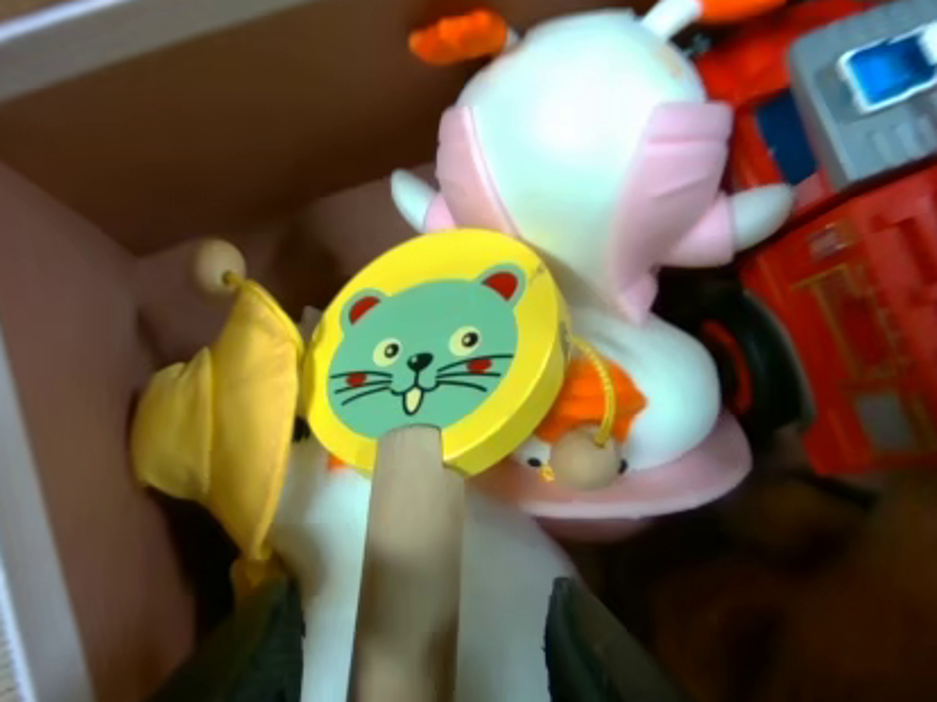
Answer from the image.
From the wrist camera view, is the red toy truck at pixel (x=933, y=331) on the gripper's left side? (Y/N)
N

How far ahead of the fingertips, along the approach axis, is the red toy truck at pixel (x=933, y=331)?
That'd be 0.034 meters.

